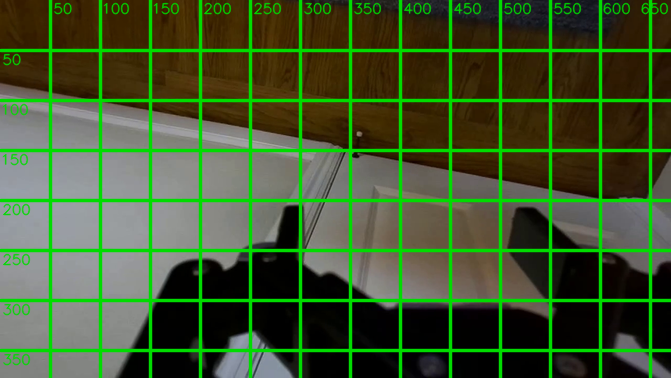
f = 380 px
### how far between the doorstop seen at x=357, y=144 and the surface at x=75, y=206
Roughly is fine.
The distance is about 74cm.

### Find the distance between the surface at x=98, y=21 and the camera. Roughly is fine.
Estimated at 117cm.

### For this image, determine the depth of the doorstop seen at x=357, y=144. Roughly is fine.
About 118cm from the camera.

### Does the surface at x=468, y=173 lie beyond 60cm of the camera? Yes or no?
yes

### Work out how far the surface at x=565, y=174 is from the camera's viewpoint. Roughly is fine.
Estimated at 114cm.

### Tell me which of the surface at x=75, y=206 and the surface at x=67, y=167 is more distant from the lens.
It's the surface at x=67, y=167.

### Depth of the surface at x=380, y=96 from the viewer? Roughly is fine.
Close to 113cm.

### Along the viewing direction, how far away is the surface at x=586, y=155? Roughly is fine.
Approximately 111cm.

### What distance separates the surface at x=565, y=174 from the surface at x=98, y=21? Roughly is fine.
It's about 148cm.

